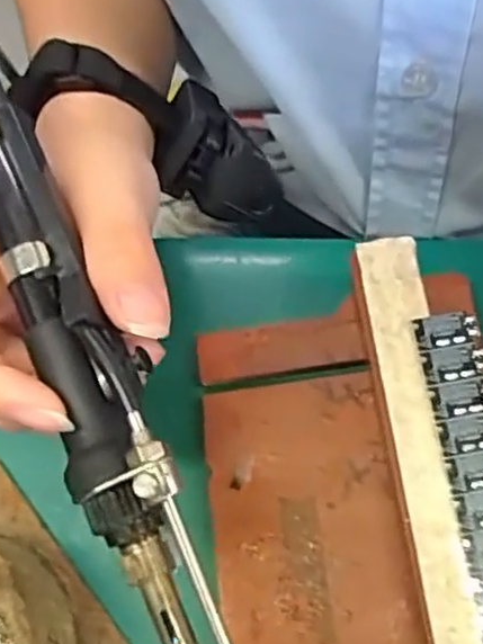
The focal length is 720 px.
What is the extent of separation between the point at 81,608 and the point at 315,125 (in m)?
0.20

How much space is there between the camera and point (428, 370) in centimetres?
21.0

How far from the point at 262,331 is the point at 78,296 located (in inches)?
3.30

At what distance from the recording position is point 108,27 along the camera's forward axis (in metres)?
0.33

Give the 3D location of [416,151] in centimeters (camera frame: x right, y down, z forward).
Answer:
(7.0, -6.7, 28.7)

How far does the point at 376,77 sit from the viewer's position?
26.0cm

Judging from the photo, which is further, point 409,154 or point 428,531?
point 409,154

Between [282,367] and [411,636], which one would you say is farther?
[282,367]

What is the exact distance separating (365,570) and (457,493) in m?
0.05

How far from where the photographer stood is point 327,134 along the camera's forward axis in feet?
0.95

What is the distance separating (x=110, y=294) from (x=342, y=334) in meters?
0.10

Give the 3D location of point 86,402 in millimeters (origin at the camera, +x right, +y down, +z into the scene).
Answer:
(-39, 21, 187)

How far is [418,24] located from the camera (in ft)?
0.80

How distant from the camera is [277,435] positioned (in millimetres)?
243

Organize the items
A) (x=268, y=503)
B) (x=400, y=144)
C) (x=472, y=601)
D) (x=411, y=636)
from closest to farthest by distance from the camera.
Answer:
(x=472, y=601), (x=411, y=636), (x=268, y=503), (x=400, y=144)

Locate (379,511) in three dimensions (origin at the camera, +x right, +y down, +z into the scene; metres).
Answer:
(0.046, 0.063, 0.228)

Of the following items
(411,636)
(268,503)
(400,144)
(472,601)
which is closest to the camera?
(472,601)

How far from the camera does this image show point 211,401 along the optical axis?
25.1 centimetres

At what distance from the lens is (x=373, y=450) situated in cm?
23.6

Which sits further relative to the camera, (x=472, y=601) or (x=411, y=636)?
(x=411, y=636)

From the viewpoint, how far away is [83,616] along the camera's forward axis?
0.23 metres

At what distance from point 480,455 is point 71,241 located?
12.7 cm

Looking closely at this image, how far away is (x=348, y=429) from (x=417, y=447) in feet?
0.13
